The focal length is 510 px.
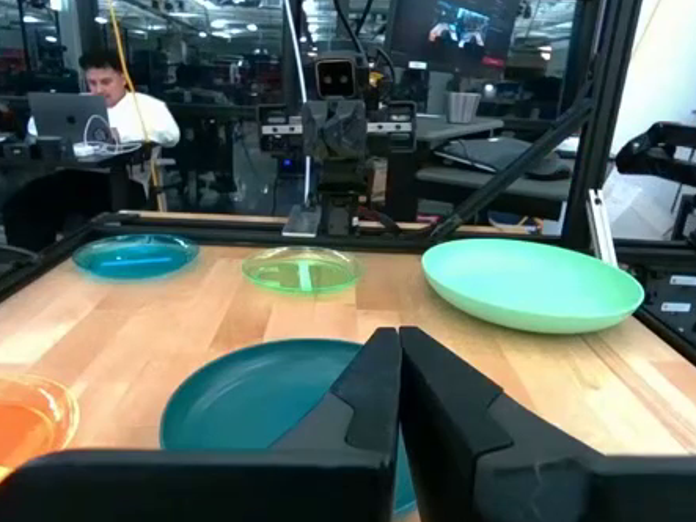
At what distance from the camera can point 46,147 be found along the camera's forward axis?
1912mm

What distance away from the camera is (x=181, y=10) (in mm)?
3194

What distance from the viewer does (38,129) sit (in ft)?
6.777

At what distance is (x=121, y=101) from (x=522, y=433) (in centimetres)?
255.3

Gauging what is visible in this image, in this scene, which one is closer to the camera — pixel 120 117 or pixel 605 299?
pixel 605 299

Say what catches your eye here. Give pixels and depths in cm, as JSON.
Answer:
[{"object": "desk", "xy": [124, 151], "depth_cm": 211.1}, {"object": "teal plate", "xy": [233, 419], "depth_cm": 37.6}]

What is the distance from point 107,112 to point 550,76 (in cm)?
273.6

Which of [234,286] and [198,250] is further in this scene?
[198,250]

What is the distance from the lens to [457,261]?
0.663 metres

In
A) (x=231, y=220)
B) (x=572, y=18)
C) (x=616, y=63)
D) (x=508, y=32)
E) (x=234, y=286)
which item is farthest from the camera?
(x=572, y=18)

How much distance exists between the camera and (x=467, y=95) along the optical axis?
1.287m

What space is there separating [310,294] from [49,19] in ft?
11.308

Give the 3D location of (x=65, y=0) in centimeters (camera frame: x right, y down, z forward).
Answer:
(-173.8, -159.8, 308.4)

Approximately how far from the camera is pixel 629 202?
336.9 centimetres

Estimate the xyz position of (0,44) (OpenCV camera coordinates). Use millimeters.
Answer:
(-2151, -1339, 3108)

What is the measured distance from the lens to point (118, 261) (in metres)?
0.662

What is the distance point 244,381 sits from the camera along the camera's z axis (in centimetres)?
41.4

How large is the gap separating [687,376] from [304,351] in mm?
357
